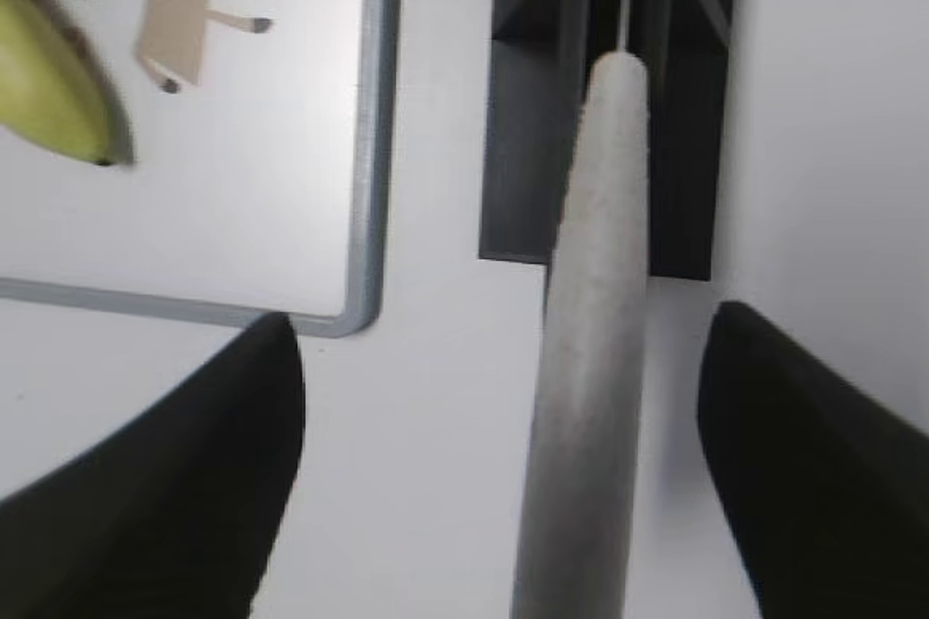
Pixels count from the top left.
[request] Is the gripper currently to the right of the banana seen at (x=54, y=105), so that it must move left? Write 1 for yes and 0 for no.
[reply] 1
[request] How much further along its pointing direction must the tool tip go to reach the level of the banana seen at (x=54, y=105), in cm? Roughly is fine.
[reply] 14 cm
